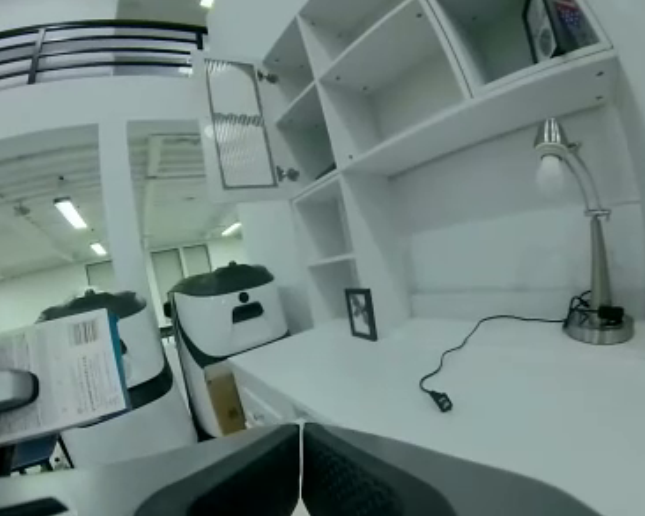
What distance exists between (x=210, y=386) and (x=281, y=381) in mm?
450

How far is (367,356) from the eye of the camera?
0.61 m

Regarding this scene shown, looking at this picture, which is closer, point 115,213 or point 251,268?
point 251,268

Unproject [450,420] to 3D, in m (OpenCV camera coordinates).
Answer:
(0.184, 0.220, 0.313)

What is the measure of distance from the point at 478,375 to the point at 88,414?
538 millimetres

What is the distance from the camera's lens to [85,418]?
0.12 m

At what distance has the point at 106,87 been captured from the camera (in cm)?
152.6

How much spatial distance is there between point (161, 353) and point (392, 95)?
1.40 metres

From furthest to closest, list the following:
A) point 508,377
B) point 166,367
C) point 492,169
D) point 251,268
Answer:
point 251,268, point 166,367, point 492,169, point 508,377

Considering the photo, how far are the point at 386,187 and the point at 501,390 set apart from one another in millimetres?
710

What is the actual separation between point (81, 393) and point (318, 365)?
0.54 metres

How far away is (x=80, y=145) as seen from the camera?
1.82 metres

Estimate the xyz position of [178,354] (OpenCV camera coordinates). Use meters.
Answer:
(-0.771, 0.508, 1.239)

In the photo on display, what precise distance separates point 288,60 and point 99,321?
48.62 inches

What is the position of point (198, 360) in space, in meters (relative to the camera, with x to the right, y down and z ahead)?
(-0.580, 0.470, 1.098)

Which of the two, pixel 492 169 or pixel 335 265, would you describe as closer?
pixel 492 169

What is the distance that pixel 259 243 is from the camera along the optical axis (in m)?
1.84

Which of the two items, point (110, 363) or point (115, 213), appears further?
point (115, 213)

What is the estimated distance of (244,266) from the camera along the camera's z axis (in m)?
1.30

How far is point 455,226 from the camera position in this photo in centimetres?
77.5

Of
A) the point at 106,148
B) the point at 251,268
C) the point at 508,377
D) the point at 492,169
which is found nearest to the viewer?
the point at 508,377

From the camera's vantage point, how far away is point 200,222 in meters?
3.76

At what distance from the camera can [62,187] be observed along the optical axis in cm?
226.5
